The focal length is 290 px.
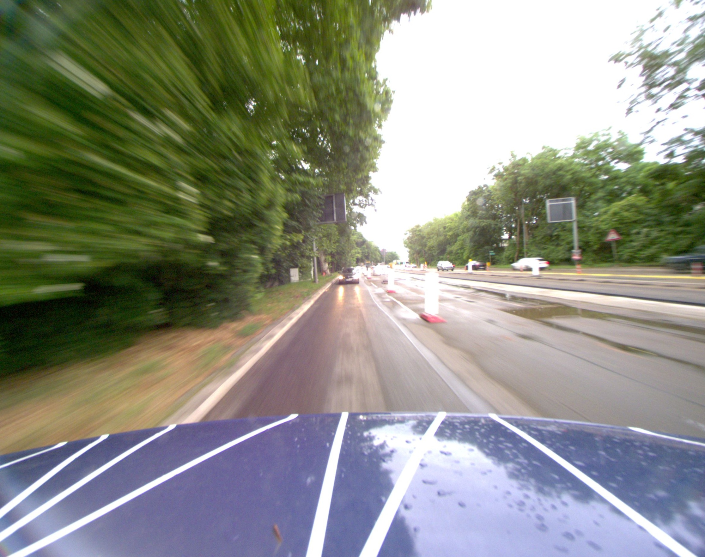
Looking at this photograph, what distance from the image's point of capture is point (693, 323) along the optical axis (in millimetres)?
7021

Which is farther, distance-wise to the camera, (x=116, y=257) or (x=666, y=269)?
(x=666, y=269)

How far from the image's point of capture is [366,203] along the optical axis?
195 feet

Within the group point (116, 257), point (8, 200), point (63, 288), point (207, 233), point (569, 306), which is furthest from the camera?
point (569, 306)

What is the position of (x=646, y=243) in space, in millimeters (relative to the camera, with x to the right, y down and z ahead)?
(24275, -2959, 24342)

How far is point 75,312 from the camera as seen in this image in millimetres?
4761

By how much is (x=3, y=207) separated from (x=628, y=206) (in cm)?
3767

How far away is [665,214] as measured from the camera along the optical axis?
24850 mm

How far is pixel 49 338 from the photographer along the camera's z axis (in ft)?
14.0

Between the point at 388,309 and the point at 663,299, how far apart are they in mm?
8873

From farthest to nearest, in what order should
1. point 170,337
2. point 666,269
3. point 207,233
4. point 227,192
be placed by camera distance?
point 666,269
point 170,337
point 207,233
point 227,192

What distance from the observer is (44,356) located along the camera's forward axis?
4363 millimetres

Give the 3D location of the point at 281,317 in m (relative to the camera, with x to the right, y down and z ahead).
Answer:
(-2.20, 1.18, 8.82)

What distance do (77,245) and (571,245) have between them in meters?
39.9

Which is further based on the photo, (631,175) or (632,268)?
(631,175)

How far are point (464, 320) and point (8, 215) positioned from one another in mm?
8698

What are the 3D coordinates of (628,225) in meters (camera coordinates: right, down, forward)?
(24.77, -4.81, 26.37)

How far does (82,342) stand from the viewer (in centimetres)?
483

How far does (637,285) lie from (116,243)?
18.9 metres

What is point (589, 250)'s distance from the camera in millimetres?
31069

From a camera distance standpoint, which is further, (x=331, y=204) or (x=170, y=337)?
(x=331, y=204)

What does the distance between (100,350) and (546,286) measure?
1761 cm

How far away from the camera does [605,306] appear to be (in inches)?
370
